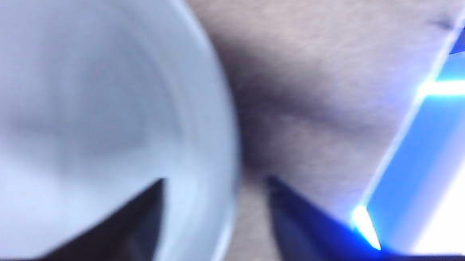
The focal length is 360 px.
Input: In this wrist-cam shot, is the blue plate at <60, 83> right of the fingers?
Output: no
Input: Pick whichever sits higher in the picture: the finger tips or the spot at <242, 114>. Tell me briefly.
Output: In the picture, the spot at <242, 114> appears higher than the finger tips.
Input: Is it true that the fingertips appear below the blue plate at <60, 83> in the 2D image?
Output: Yes.
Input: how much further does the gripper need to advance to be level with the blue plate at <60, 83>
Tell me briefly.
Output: It's 55 mm.
